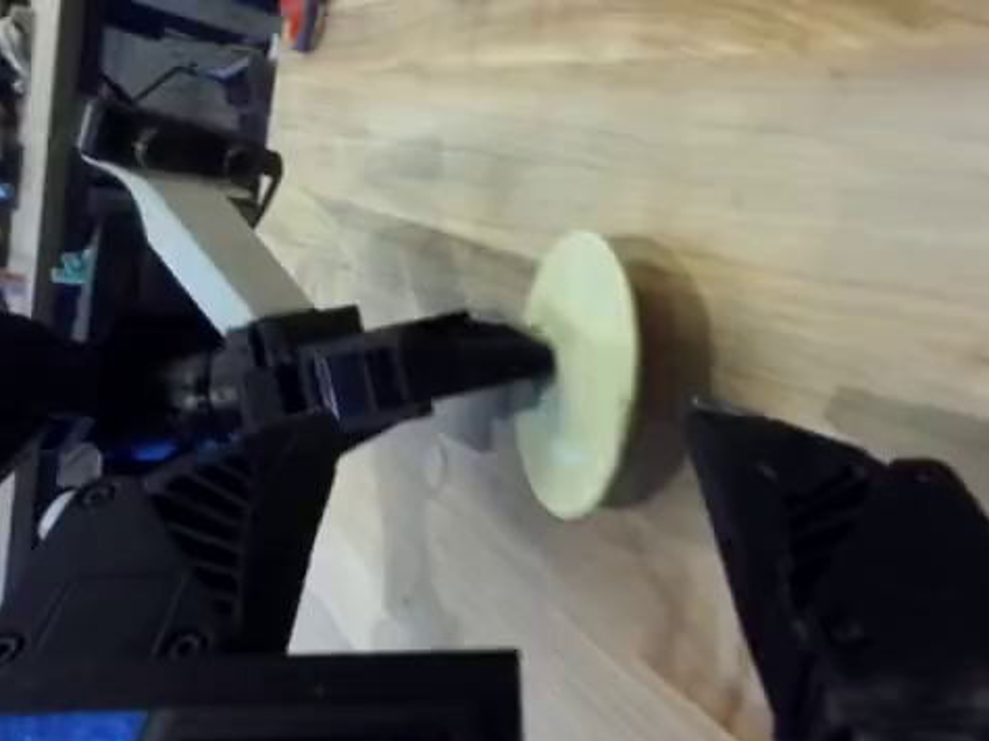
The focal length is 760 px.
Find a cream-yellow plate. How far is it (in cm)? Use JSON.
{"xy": [573, 425], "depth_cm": 30.6}
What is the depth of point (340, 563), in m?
0.521
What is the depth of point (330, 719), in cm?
9.4
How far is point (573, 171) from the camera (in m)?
0.348
